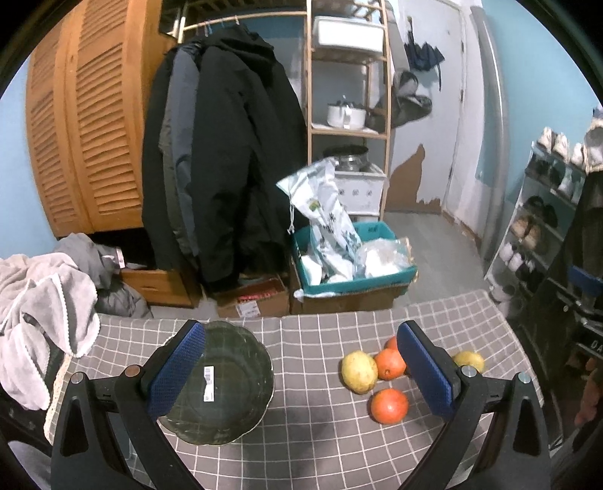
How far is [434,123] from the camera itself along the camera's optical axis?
132.9 cm

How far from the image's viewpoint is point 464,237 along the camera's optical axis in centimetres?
149.4

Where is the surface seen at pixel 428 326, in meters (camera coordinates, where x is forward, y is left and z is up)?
(0.463, -0.299, -0.167)

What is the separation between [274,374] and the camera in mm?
373

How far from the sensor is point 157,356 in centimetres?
7.3

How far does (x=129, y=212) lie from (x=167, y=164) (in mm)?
307

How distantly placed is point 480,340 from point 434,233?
1.303 metres

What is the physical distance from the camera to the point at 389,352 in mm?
370

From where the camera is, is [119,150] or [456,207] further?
[456,207]

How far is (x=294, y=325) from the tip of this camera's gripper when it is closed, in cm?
35.0

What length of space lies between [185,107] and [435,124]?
1700 millimetres

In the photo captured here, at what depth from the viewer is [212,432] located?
289mm

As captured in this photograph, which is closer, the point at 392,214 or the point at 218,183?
the point at 218,183

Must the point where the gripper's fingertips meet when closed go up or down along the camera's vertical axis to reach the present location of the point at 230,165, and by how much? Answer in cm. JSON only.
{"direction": "up", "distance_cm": 25.5}

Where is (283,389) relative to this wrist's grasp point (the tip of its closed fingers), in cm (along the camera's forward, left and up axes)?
(21.7, 2.8, -19.7)

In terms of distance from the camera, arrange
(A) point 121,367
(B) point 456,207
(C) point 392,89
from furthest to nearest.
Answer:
1. (B) point 456,207
2. (C) point 392,89
3. (A) point 121,367

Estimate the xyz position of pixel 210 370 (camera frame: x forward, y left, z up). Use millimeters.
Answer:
(387, 175, -225)

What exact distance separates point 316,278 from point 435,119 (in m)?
1.594

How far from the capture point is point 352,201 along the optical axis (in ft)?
2.713

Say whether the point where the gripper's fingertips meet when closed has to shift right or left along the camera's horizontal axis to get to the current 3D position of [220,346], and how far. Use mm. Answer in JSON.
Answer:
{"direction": "left", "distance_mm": 158}

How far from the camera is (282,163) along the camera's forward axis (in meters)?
0.616

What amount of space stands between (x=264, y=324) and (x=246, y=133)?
46.7cm

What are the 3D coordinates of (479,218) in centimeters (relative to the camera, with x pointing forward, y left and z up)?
(140.4, -140.8, 28.7)

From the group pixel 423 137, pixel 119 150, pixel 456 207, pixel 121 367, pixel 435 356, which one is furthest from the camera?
pixel 456 207

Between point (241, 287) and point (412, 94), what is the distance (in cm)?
104.2

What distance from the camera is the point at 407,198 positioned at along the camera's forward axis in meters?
1.720

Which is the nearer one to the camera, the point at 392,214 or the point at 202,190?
the point at 202,190
